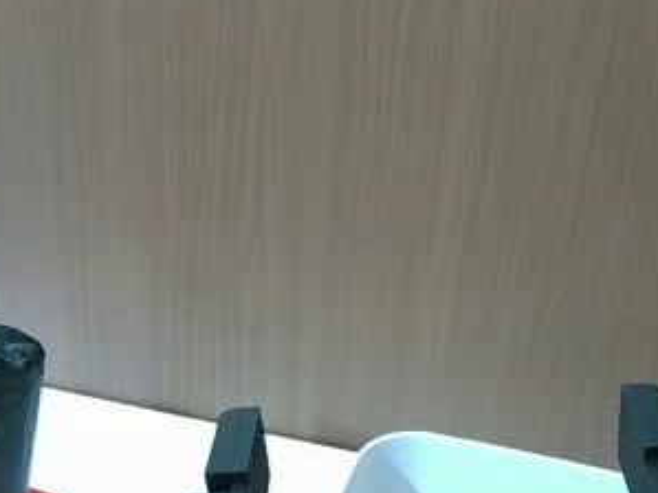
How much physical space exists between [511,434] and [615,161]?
19.6 cm

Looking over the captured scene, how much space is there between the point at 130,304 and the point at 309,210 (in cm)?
14.8

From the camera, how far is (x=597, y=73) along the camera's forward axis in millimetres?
449

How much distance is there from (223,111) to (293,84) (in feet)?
0.158

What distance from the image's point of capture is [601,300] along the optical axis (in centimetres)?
50.6

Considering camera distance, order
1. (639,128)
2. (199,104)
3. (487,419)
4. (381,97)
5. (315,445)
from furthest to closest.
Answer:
(315,445) → (487,419) → (199,104) → (381,97) → (639,128)

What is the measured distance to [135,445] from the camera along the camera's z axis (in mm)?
597

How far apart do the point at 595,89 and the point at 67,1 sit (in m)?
0.311

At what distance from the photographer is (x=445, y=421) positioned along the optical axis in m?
0.572

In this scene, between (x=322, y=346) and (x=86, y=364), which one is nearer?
(x=322, y=346)

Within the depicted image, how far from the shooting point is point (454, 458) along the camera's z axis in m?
0.425

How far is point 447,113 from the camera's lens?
0.482 meters

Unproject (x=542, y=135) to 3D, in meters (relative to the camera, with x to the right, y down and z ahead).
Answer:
(0.119, -0.062, 0.473)

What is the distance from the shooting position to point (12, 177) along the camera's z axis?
58.1 centimetres

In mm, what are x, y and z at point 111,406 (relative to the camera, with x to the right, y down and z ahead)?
(-148, 108, 633)

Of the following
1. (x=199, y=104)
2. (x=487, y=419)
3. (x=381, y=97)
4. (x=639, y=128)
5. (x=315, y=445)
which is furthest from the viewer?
(x=315, y=445)

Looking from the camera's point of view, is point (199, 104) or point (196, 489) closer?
point (199, 104)

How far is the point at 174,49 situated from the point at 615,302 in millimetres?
299

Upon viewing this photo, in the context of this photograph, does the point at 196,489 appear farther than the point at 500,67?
Yes

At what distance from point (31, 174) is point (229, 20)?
0.579 ft

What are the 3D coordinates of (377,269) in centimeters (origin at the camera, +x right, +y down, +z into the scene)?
(3.1, 1.3, 53.8)

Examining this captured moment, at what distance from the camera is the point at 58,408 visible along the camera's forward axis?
2.068 ft

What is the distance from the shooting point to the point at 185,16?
50.1 cm
